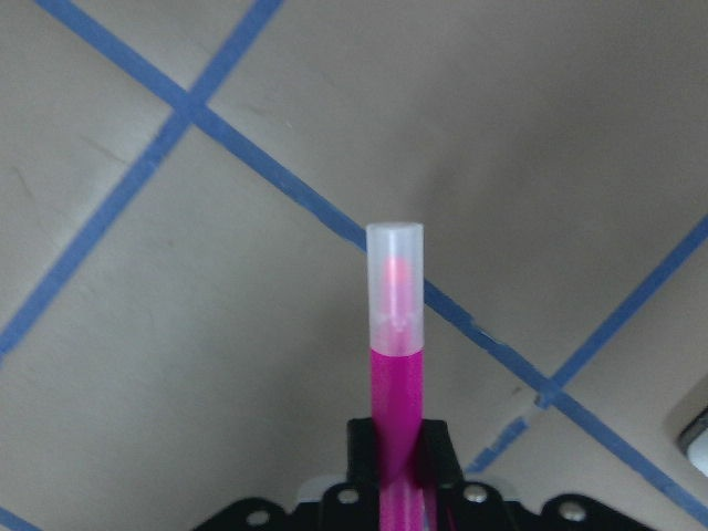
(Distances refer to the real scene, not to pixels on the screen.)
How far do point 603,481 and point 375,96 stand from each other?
0.836 feet

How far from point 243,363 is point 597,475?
0.215 m

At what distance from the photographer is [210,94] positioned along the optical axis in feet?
0.769

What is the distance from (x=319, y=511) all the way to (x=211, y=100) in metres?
0.188

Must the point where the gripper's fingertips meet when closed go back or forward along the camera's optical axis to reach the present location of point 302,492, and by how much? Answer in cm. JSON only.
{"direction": "back", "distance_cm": 3.8}

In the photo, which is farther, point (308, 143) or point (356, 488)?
point (308, 143)

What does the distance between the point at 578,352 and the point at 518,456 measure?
6.9cm

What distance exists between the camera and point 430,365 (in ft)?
0.903

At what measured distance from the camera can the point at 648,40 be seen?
0.242 meters

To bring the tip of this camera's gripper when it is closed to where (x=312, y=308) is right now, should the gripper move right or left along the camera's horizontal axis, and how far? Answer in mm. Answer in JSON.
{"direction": "left", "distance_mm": 35}

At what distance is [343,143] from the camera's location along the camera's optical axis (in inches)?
9.60

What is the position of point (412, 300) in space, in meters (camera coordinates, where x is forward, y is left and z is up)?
(0.147, -0.016, -0.009)

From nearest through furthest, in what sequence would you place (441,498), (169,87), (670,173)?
(441,498) < (169,87) < (670,173)

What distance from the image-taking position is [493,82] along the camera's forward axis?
0.793 ft

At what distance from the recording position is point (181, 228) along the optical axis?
248 millimetres

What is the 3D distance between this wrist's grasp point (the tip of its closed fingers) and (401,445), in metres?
0.015

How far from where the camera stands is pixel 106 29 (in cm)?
22.5

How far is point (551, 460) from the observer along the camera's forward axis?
0.969 feet

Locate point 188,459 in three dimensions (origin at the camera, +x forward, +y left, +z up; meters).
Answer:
(0.279, 0.091, -0.104)

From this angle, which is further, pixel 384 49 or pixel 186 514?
pixel 186 514

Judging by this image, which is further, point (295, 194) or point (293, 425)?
point (293, 425)

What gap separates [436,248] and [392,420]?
12.8 cm

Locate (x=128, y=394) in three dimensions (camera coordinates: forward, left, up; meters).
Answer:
(0.267, 0.119, -0.066)

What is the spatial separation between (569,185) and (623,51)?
0.066 m

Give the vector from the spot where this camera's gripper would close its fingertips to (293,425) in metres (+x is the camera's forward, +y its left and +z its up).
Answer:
(0.118, 0.047, -0.028)

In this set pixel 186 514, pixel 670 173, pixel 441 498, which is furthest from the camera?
pixel 186 514

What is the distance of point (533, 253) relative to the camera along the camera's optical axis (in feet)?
0.866
